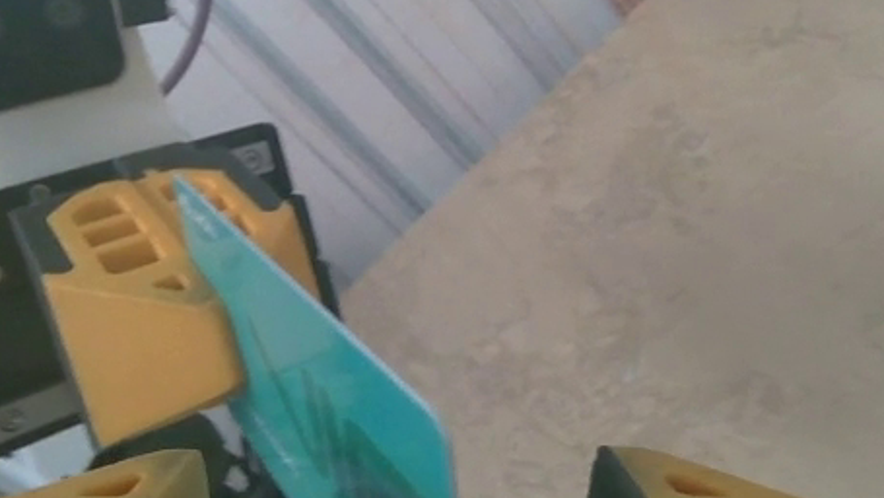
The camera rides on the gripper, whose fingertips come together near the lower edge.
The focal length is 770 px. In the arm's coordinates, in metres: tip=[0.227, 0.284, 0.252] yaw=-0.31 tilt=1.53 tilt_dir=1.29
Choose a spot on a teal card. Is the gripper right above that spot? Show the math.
Teal card: at (348, 440)
Going straight down, the gripper lands at: (403, 483)
Offset right in the picture: about -0.003 m
Offset up in the picture: about 0.003 m
Picture right, in the arm's axes = (cos(yaw), sin(yaw)) = (cos(-0.31), sin(-0.31)) = (0.952, -0.305)
Picture up, in the arm's axes = (-sin(yaw), cos(yaw)) = (0.305, 0.952)
Move = offset right * picture right + offset up * picture up = -0.003 * (0.952, -0.305) + 0.003 * (0.305, 0.952) = (-0.002, 0.004) m
Goal = tip + move = (0.227, 0.284) + (-0.002, 0.004) = (0.225, 0.288) m
Length of the move = sqrt((-0.002)^2 + 0.004^2) = 0.004 m
Lined up (within 0.02 m)? 0.004 < 0.02, so yes
